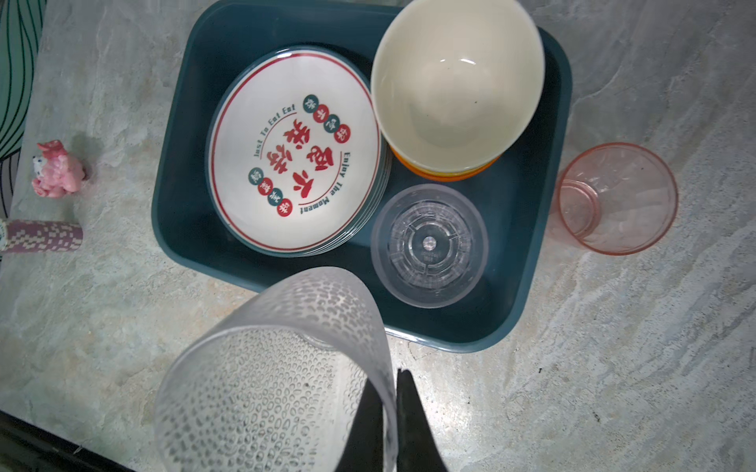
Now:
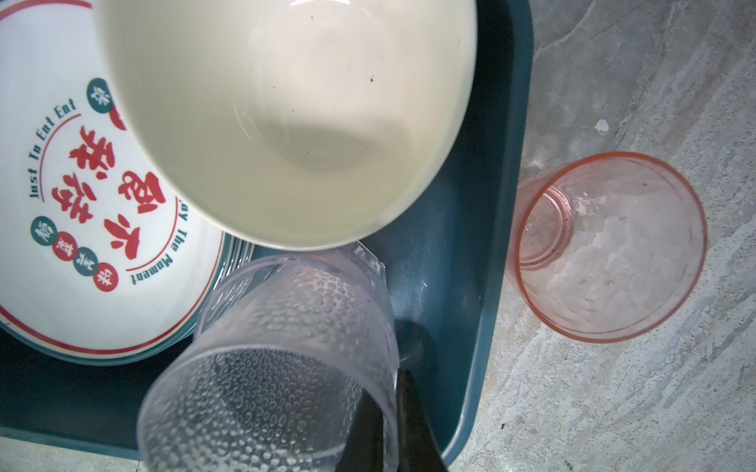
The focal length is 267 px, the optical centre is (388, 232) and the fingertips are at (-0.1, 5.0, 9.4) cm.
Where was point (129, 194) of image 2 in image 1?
[312, 159]
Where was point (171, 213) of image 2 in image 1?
[335, 172]
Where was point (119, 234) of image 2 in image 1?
[300, 182]
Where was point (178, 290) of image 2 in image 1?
[329, 219]
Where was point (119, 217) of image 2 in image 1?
[303, 172]
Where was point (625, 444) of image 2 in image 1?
[648, 405]
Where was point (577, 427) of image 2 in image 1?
[604, 382]
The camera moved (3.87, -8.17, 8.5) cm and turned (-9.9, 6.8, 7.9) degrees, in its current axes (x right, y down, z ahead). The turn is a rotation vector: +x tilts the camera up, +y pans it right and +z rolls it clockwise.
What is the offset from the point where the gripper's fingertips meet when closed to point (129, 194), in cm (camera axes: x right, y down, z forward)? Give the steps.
Same point in image 1: (312, 159)
Lens distortion: small
Without the rotation = (312, 159) rotated by (9.9, -6.8, -7.9) degrees = (256, 117)
Shift in x = 256 - 129 = 127 px
Pixels from centre = 256 - 388 = -132 px
Depth = (focal length * move right - pixels from centre * move ahead) / shift = (267 * 3.87 - (-132) * 8.5) / 127 = (1033.29 - (-1122)) / 127 = 2155.29 / 127 = 17.0 cm
Right of the camera ~ -16.6 cm
Down from the camera ~ -2.3 cm
From the fingertips = (right, down, depth) - fingertips = (-16.6, -2.3, 17.0) - (-0.1, 5.0, 9.4) = (-16.5, -7.3, 7.6) cm
If I closed now, would that point be between the fingertips? no
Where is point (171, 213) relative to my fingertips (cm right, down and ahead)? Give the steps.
Same point in image 1: (335, 172)
Lens distortion: small
Without the rotation = (335, 172) rotated by (9.9, -6.8, -7.9) degrees = (285, 129)
Shift in x = 285 - 171 = 114 px
Pixels from centre = 285 - 388 = -103 px
Depth = (focal length * move right - pixels from centre * move ahead) / shift = (267 * 3.87 - (-103) * 8.5) / 114 = (1033.29 - (-875.5)) / 114 = 1908.79 / 114 = 16.7 cm
Right of the camera ~ -13.7 cm
Down from the camera ~ -1.1 cm
From the fingertips = (right, down, depth) - fingertips = (-13.7, -1.1, 16.7) - (-0.1, 5.0, 9.4) = (-13.6, -6.1, 7.3) cm
If I closed now, would that point be between the fingertips? no
